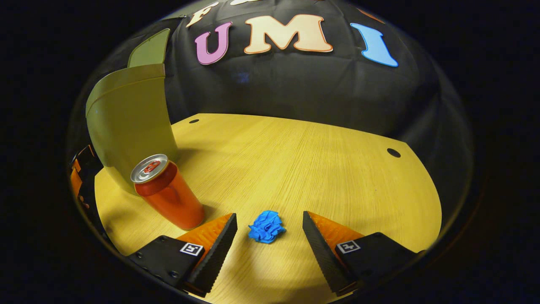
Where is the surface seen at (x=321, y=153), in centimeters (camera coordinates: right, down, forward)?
(13.0, -0.7, 32.3)

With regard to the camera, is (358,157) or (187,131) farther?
(187,131)

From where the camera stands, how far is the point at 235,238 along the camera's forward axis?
5.60 inches

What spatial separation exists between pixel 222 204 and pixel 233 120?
481 mm

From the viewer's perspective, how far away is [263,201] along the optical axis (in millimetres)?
203

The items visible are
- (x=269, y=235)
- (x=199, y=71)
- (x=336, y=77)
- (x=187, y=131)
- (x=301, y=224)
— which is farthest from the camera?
(x=199, y=71)

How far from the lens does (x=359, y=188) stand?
0.21m

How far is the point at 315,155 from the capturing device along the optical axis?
0.32 m

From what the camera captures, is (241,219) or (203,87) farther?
(203,87)

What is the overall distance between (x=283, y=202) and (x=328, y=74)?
0.53 m

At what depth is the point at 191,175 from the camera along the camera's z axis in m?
0.25

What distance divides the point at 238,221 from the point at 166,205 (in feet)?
0.34

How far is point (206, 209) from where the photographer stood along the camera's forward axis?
18.2cm

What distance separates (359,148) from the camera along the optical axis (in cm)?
34.3

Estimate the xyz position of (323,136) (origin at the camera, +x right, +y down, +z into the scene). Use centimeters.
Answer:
(17.8, -7.4, 41.9)

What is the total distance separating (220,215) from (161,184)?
11.0 cm

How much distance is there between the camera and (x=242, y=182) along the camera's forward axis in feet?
0.80
